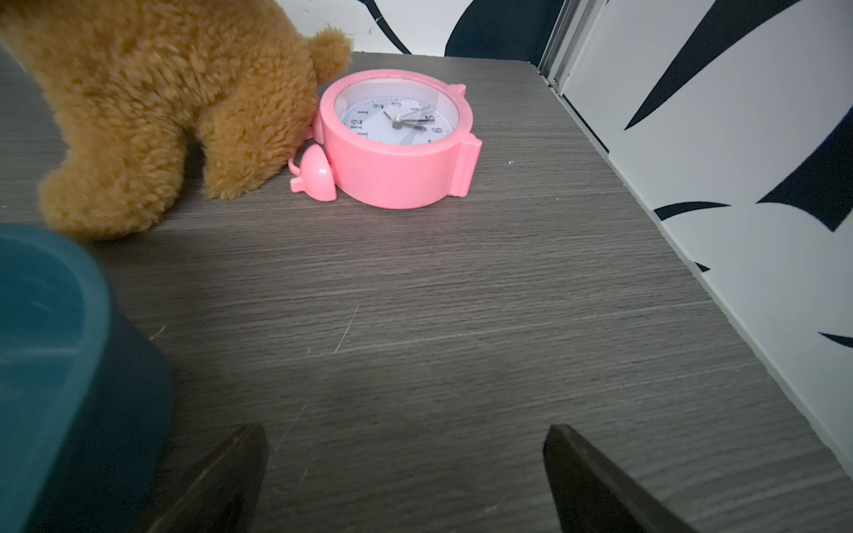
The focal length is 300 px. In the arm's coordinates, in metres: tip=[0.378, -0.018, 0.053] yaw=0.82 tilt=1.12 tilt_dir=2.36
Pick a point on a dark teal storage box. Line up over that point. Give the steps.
Dark teal storage box: pixel (87, 383)
Where the gripper would land: (407, 457)
Gap right in the picture ≈ -0.085 m
Gap up in the picture ≈ 0.004 m
Picture right, in the arm's axes = (cos(yaw), sin(yaw)) = (cos(0.82), sin(0.82)) = (0.682, 0.731)
Picture up, in the arm's axes = (-sin(yaw), cos(yaw)) = (-0.731, 0.682)
Move = gap right × picture right + gap up × picture up = -0.085 × (0.682, 0.731) + 0.004 × (-0.731, 0.682) = (-0.061, -0.059) m
Target = tip + move = (0.378, -0.018) + (-0.061, -0.059) = (0.317, -0.077) m
Length of the move = √((-0.061)² + (-0.059)²) = 0.085 m
Lined up before moving (within 0.02 m)? 0.085 ≥ 0.02, so no
